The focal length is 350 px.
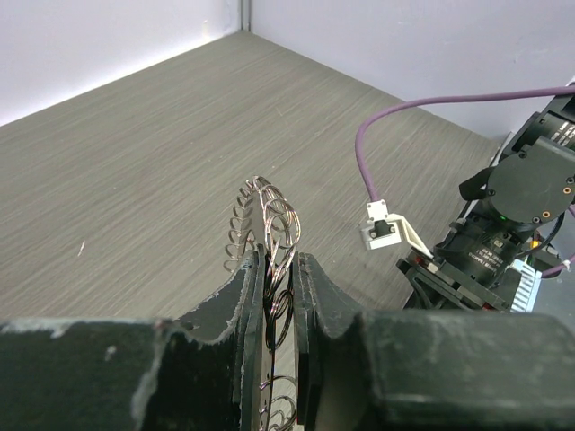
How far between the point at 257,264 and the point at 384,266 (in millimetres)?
392

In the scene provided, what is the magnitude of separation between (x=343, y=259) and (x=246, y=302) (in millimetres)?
406

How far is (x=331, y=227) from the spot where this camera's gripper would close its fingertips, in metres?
0.38

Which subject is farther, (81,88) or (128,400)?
(81,88)

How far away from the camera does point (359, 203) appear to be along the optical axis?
557 millimetres

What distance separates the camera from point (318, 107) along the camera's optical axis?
72.8cm

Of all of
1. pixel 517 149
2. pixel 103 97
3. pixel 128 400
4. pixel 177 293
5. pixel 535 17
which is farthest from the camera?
pixel 103 97

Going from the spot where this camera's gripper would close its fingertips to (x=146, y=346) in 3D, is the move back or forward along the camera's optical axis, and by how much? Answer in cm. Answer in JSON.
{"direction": "back", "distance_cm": 11.7}

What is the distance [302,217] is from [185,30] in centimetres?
59.6

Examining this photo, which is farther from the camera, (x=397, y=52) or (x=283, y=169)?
(x=397, y=52)

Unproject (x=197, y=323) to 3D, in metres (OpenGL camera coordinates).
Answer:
(-0.019, -0.022, -0.073)

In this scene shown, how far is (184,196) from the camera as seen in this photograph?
0.53 meters

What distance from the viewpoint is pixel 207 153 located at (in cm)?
60.1

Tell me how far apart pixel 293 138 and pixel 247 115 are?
11.0 centimetres

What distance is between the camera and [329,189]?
571 mm

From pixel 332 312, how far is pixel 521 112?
0.76 metres

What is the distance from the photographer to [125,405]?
0.03m

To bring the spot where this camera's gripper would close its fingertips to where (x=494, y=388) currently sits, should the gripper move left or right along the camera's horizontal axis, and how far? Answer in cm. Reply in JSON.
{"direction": "right", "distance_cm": 2.2}

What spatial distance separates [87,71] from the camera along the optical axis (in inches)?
27.19

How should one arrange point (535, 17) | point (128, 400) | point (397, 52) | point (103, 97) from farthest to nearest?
point (397, 52) > point (103, 97) > point (535, 17) > point (128, 400)

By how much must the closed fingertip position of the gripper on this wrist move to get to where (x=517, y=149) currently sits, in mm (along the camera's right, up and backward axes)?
(220, 82, -179)

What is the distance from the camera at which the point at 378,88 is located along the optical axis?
82.1 centimetres

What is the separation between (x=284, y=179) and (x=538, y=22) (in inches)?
19.75

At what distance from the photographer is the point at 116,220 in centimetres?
49.3

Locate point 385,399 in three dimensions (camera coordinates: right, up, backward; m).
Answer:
(0.009, -0.016, -0.031)

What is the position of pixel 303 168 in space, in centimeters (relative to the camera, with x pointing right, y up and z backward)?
(2.6, 8.3, -60.0)

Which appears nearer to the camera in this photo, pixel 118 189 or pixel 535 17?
pixel 118 189
